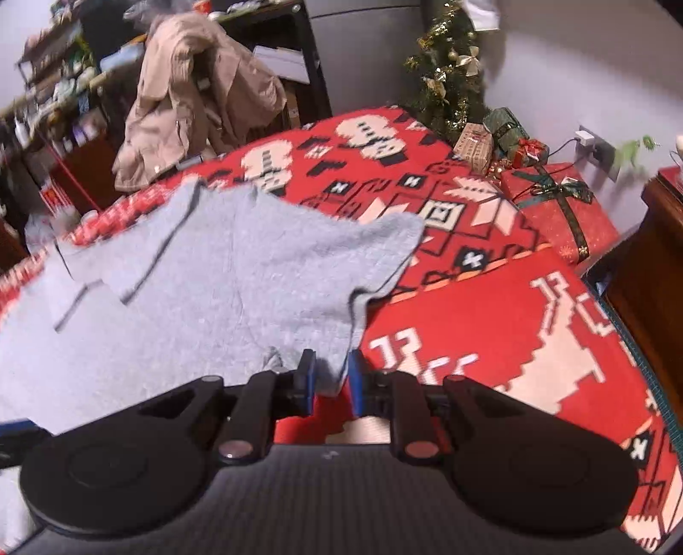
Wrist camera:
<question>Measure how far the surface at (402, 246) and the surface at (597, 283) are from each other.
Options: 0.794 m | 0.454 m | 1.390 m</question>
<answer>0.454 m</answer>
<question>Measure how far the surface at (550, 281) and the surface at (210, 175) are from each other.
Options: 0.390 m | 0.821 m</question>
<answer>0.390 m</answer>
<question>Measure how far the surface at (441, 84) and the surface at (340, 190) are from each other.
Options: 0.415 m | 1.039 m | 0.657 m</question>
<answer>1.039 m</answer>
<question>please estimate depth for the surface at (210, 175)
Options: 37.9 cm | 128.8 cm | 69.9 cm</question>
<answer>37.9 cm</answer>
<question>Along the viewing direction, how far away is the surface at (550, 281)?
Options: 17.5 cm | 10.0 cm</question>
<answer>17.5 cm</answer>
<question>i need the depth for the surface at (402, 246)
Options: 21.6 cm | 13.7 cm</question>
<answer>21.6 cm</answer>
